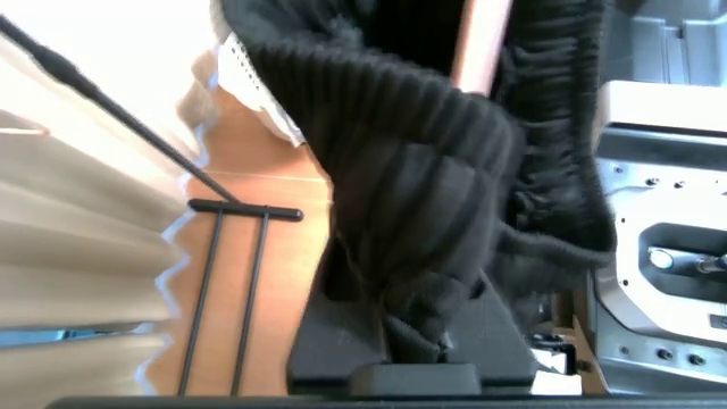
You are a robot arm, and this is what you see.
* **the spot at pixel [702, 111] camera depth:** 38 centimeters
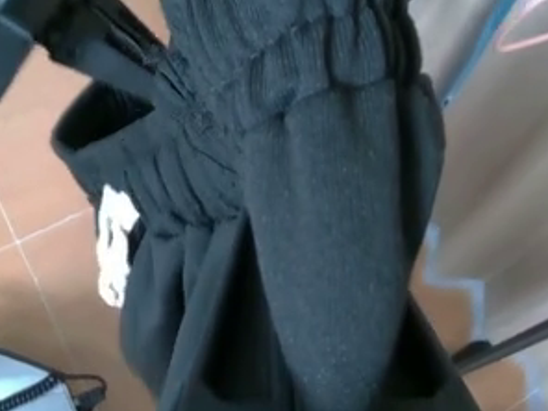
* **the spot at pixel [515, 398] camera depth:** 128 centimeters
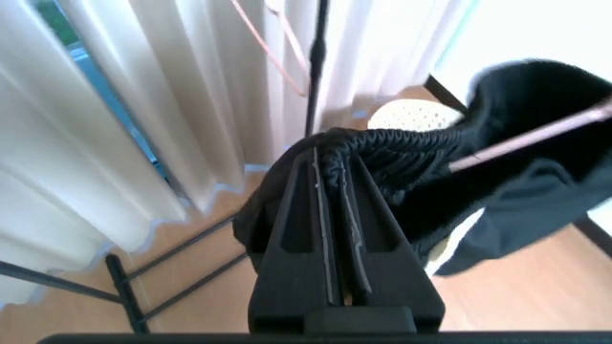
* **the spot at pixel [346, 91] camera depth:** 131 centimeters
